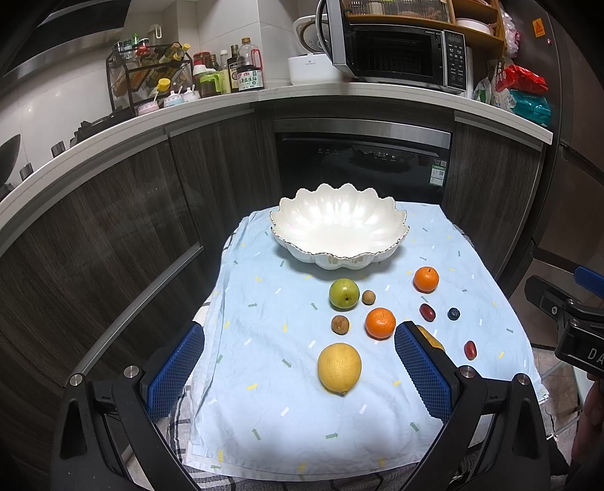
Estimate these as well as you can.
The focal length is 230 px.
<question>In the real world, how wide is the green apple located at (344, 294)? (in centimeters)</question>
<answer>I'd put it at 4.7 centimeters.</answer>
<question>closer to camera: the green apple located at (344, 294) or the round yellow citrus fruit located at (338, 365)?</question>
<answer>The round yellow citrus fruit, by the look of it.</answer>
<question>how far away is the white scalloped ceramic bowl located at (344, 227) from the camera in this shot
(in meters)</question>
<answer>Roughly 0.530 meters from the viewpoint.</answer>
